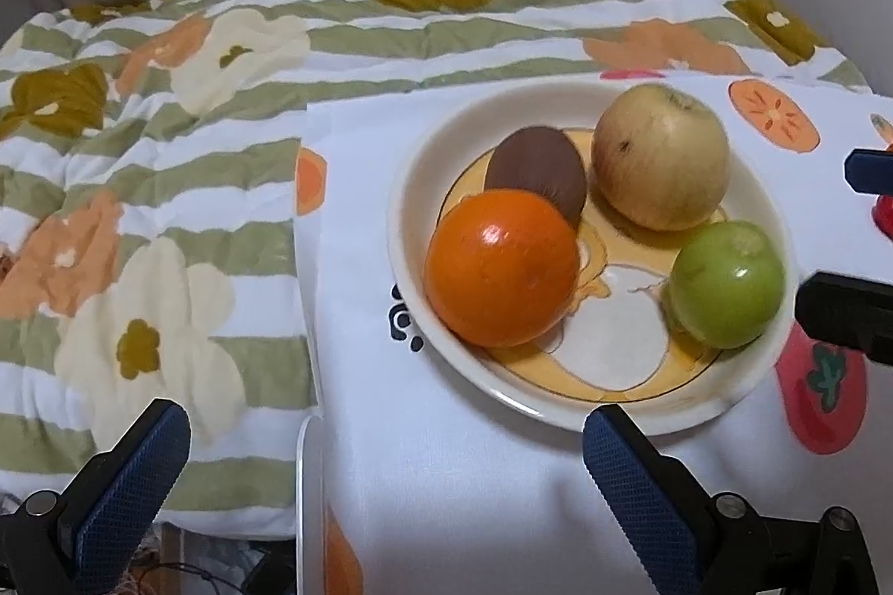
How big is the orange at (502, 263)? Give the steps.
Real span ≈ 5.8 cm
Endpoints: (502, 189), (502, 347)
Apparent span = 347 - 189 = 158 px
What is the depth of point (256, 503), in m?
0.47
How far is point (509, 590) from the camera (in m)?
0.14
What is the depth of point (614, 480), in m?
0.09
